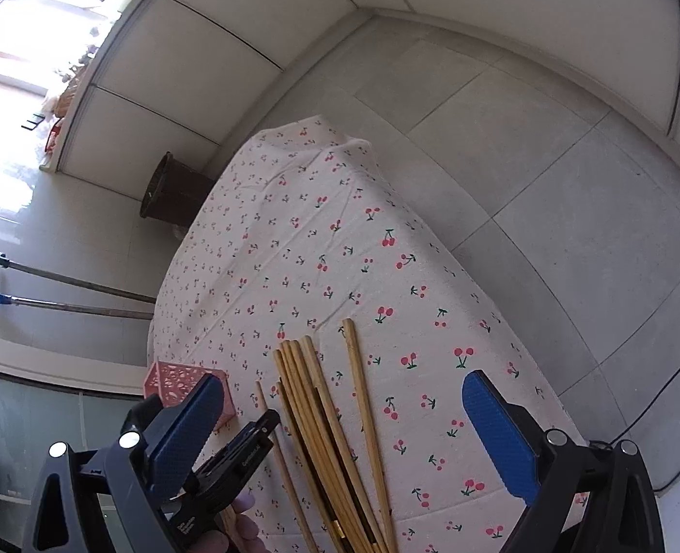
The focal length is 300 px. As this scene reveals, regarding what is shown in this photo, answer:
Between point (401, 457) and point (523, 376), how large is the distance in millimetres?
110

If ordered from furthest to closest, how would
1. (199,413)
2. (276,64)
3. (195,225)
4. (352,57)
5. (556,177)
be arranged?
(276,64)
(352,57)
(195,225)
(556,177)
(199,413)

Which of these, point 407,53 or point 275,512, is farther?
point 407,53

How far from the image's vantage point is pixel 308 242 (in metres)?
0.322

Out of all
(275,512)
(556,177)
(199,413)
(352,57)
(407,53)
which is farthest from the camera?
(352,57)

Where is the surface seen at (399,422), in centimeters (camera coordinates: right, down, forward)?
(4.6, 11.2, 20.8)

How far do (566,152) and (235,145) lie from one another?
118.0 centimetres

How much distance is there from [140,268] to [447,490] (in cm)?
111.0

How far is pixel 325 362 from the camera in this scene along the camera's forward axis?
268 millimetres

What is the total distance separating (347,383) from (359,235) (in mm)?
136

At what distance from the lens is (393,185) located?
1.991 feet

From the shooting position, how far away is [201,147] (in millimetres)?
1067

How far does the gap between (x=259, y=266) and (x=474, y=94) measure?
23.02 inches

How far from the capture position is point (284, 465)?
266 millimetres

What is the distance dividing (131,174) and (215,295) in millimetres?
1006

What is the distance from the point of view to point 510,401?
0.161 meters

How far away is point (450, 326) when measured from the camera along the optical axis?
0.204 m

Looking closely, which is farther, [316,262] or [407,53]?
[407,53]

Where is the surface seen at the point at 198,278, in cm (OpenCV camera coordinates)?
(-24.1, 0.2, 46.8)

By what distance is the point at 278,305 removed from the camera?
0.328 m

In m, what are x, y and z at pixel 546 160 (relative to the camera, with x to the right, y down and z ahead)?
(0.361, -0.211, 0.406)

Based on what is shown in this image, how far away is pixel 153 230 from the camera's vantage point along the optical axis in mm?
1066

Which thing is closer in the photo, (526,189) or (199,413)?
(199,413)
